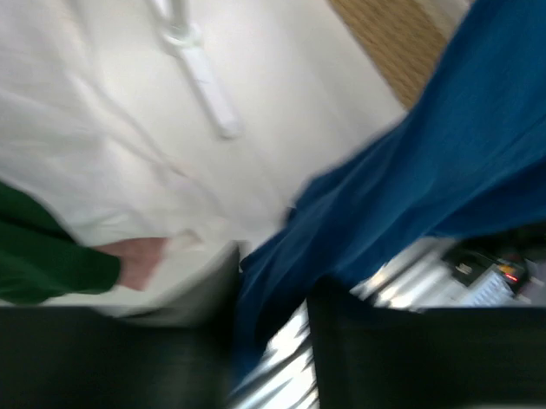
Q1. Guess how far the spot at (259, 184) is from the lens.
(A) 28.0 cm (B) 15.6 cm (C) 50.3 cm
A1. C

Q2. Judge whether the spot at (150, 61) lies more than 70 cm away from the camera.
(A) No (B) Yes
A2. A

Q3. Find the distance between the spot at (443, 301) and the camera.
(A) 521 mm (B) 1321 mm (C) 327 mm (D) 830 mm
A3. A

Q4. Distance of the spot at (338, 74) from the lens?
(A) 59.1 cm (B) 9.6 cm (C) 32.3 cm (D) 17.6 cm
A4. A

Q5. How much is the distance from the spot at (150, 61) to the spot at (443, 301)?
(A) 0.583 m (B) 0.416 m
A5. A

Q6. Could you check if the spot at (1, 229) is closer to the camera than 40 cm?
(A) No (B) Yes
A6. B

